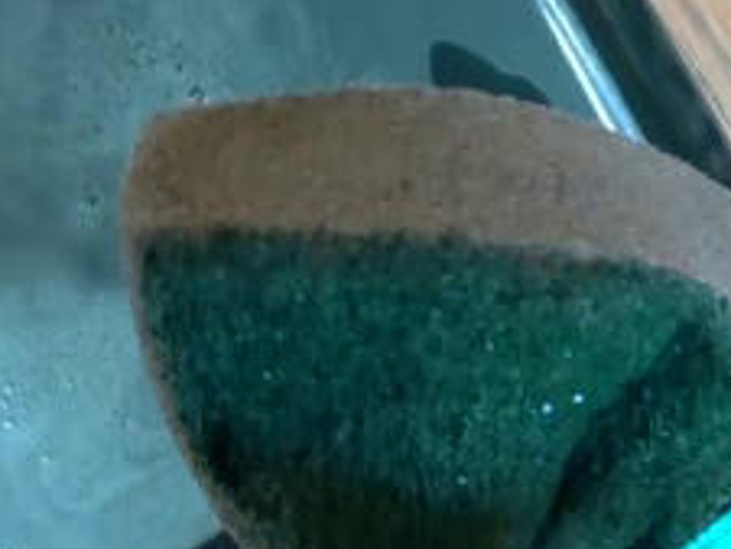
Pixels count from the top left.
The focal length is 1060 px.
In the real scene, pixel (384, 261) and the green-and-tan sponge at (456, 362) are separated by 0.3 inches, point to point.
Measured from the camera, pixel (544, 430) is 3.0 inches away.
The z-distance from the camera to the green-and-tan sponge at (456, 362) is 2.9 inches.
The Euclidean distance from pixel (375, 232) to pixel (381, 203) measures 0.1 inches.
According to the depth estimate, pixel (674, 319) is 3.0 inches from the camera.
